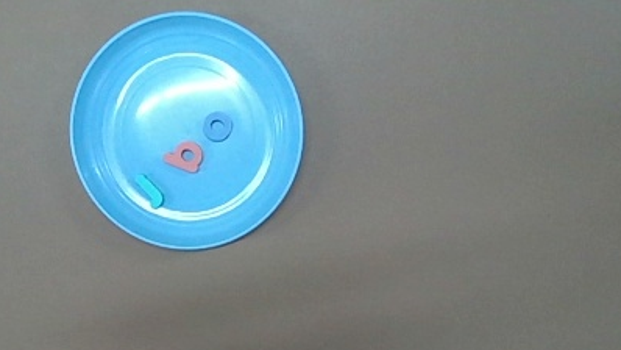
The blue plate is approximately 7.7 inches in width.
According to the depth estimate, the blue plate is 20.7 inches from the camera.
